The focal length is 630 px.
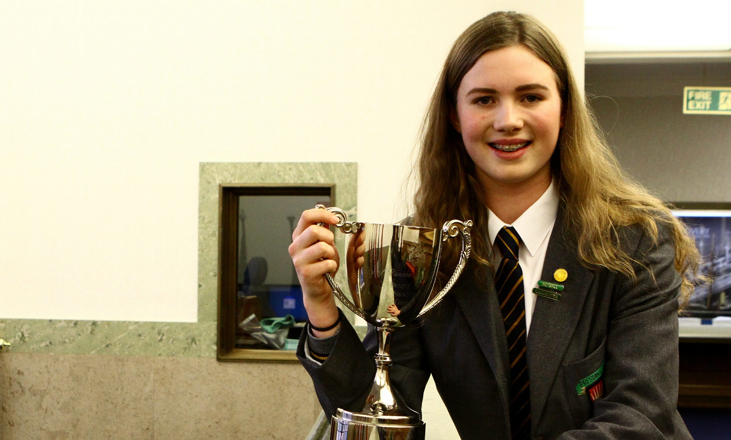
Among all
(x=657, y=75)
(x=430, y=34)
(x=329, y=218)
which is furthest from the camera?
(x=657, y=75)

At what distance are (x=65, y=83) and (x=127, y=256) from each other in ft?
3.59

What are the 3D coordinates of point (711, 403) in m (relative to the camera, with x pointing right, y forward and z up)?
(2.54, 4.60, -1.35)

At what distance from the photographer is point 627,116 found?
4865 mm

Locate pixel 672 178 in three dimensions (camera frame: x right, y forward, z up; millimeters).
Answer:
(2342, 4775, 318)

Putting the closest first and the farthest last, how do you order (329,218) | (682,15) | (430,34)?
(329,218) < (430,34) < (682,15)

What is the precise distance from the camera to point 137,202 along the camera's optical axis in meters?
3.66

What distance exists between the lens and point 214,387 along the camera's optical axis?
11.8ft

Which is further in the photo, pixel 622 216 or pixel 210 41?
pixel 210 41

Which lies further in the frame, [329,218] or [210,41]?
[210,41]

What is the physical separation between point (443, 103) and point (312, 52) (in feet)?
8.07

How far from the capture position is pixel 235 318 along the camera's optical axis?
375 cm

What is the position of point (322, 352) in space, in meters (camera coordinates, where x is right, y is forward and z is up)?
(-0.08, 1.10, -0.23)

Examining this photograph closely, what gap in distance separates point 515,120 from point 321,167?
253cm

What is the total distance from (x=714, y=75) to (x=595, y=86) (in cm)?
88

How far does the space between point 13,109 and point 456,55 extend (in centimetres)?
347

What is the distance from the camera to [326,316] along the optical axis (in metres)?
1.10

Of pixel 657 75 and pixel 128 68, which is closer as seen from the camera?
pixel 128 68

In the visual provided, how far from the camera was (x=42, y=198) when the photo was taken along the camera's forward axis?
3729mm

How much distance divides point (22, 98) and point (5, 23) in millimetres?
460

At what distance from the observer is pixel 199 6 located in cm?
361

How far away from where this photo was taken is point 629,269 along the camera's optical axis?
1.04 m

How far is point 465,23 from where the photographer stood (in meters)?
3.45
